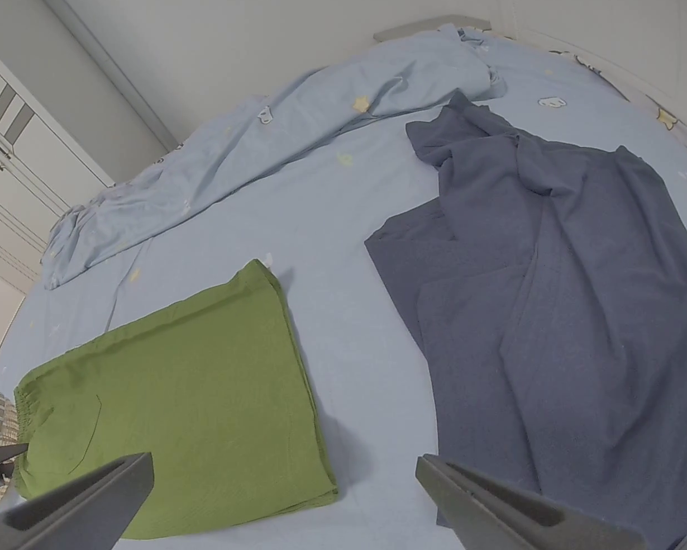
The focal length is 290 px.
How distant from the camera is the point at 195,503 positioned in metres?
0.169

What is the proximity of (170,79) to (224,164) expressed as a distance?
3.732ft

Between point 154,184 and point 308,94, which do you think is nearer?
point 308,94

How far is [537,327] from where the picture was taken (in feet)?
0.674

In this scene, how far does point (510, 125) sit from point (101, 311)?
760mm

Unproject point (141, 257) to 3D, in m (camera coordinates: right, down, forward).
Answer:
(-0.412, -0.048, 0.506)

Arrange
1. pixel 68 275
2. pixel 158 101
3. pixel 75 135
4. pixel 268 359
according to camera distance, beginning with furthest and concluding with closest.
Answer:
pixel 158 101, pixel 75 135, pixel 68 275, pixel 268 359

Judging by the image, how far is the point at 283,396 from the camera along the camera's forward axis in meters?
0.234

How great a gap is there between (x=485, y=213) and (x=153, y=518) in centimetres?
42.2

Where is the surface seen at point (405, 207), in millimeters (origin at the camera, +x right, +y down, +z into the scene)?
(75, -80, 349)

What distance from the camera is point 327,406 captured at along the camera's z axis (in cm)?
22.4

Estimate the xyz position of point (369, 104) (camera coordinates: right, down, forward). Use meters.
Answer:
(0.057, -0.310, 0.506)

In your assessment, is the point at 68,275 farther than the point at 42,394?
Yes

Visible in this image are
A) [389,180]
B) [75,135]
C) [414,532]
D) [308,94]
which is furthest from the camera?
[75,135]

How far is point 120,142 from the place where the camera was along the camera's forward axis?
3.438ft

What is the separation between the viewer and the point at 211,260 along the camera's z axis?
0.406 meters

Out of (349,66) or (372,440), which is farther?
(349,66)

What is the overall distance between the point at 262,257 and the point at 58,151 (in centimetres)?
124.1

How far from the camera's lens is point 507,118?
416mm

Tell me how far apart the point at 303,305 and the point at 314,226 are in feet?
0.402

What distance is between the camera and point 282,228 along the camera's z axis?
0.398 metres

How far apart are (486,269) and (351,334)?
13.3cm

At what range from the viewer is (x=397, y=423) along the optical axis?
0.202 meters
